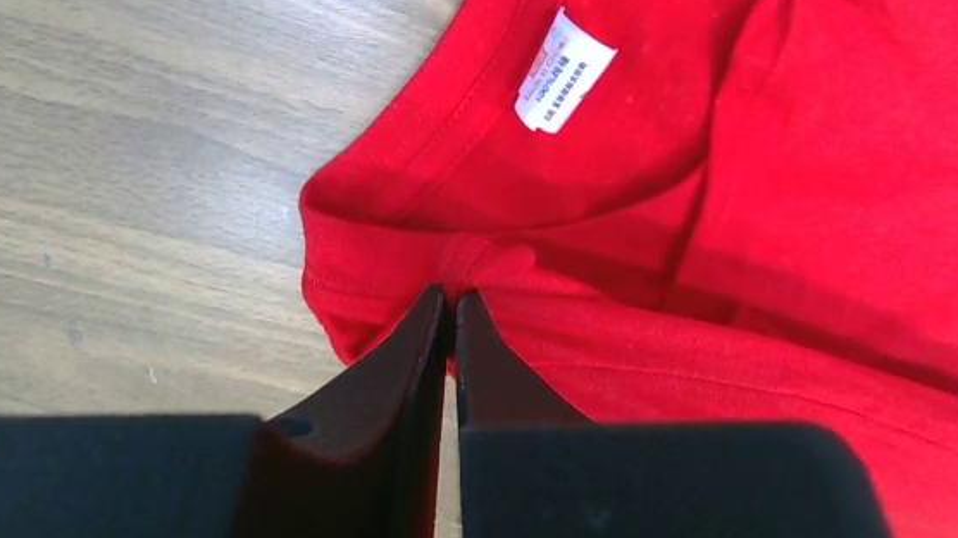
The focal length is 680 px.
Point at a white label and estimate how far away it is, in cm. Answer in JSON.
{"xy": [571, 59], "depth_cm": 17.0}
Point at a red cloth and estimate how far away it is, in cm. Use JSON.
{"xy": [771, 226], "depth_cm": 20.2}
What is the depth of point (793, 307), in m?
0.209
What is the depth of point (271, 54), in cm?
18.2
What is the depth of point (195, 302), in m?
0.205
